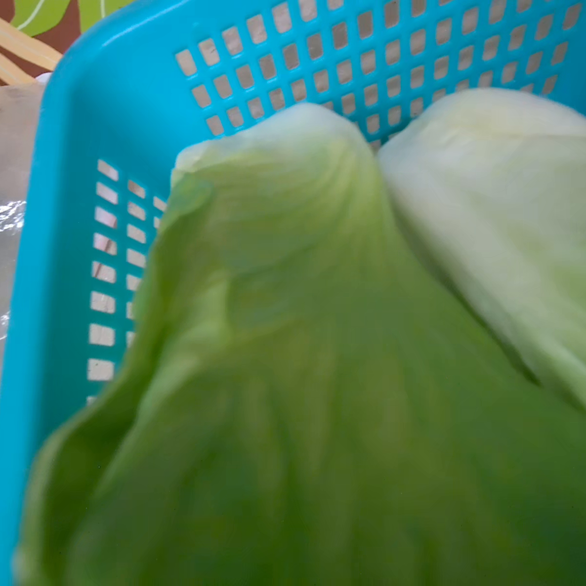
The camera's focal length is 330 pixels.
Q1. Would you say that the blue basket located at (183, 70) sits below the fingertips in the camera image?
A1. No.

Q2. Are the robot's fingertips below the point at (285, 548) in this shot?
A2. No.

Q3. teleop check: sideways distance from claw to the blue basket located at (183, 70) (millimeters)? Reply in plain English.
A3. Taken left-right from the claw, the blue basket is located 40 millimetres left.

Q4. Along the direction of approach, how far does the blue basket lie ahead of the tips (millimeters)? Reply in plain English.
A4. The forward distance from the fingertips along the gripper's pointing direction to the blue basket is 106 millimetres.

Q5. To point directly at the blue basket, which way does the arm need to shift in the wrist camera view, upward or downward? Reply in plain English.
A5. To point right at the blue basket, the image-frame shift for the gripper is up.

